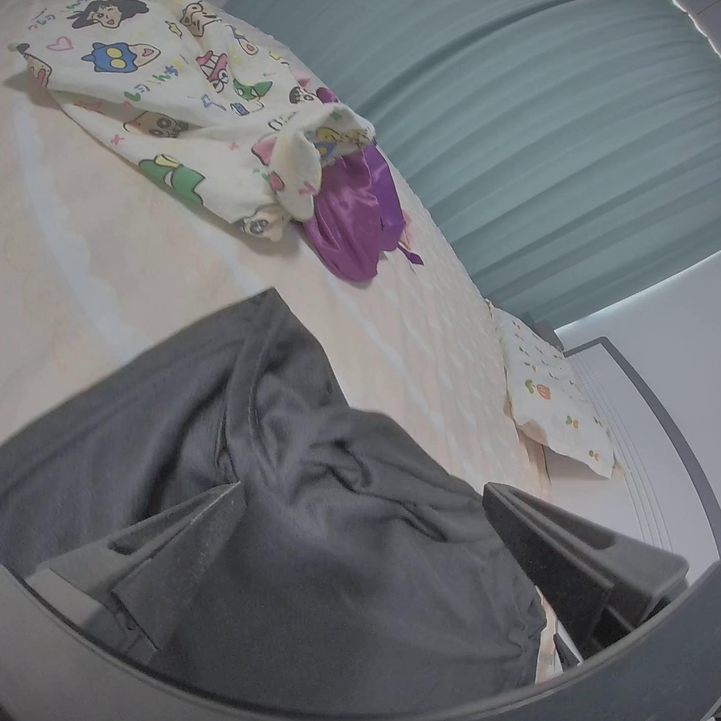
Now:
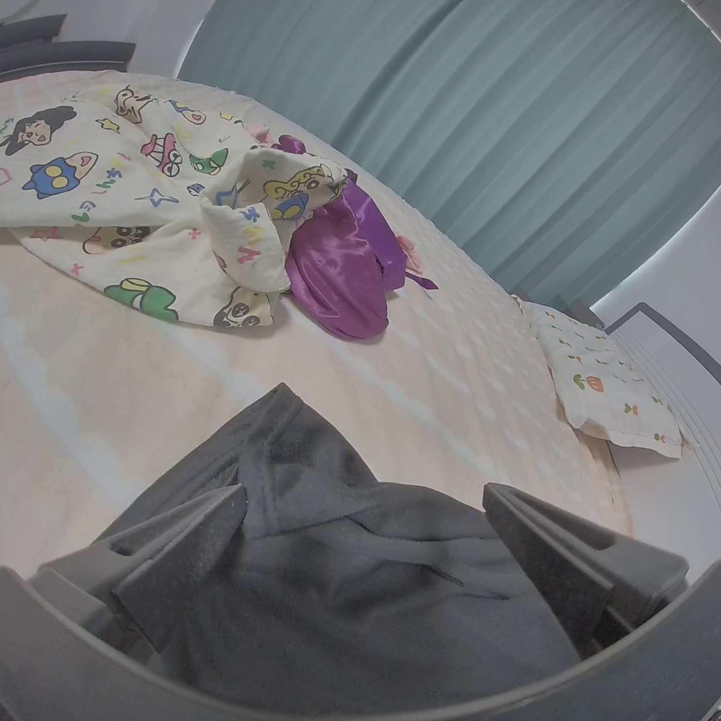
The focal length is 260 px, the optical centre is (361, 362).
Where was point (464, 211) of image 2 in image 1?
[461, 210]
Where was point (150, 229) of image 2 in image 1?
[189, 127]
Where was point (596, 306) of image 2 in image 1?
[560, 330]
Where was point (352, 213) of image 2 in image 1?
[369, 171]
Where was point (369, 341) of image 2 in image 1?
[357, 284]
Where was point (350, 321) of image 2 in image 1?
[347, 260]
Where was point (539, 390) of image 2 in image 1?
[492, 383]
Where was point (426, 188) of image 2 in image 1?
[430, 180]
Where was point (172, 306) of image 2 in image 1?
[198, 189]
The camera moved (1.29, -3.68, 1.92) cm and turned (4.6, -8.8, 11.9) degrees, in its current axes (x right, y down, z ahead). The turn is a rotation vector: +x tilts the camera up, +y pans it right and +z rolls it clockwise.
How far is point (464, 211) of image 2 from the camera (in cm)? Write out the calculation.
In image 1: (461, 210)
Lens distortion: too large to triangulate
Estimated depth ≈ 114.1 cm
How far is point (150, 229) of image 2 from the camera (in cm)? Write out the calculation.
In image 1: (189, 127)
Lens distortion: too large to triangulate
Estimated depth ≈ 13.0 cm
